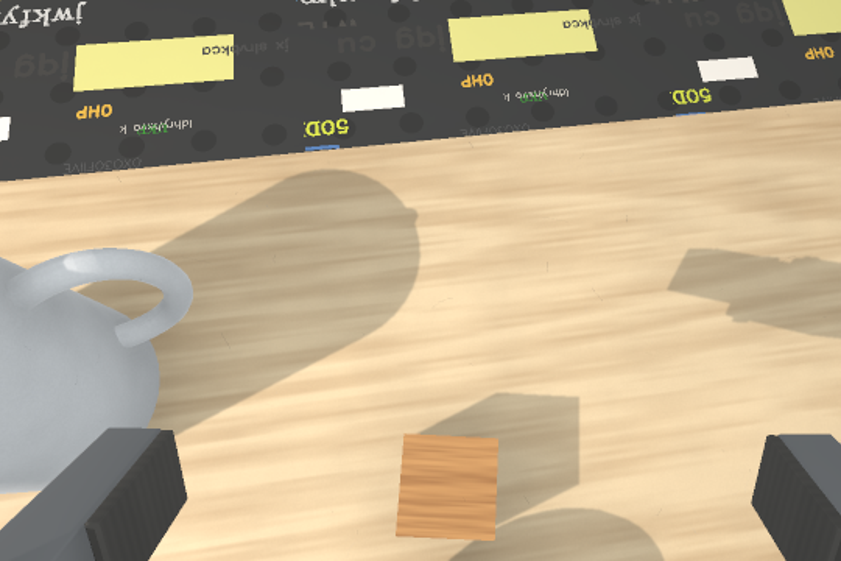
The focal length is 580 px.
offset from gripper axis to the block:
Left by 0.009 metres, down by 0.076 metres.
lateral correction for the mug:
Left by 0.129 metres.
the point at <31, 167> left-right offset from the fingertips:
Left by 0.208 metres.
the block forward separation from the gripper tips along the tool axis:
0.081 metres.
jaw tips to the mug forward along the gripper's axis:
0.078 metres.
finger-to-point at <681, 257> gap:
0.203 metres.
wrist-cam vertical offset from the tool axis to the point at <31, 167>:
Up by 0.018 metres.
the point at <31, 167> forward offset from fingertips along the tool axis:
0.191 metres.
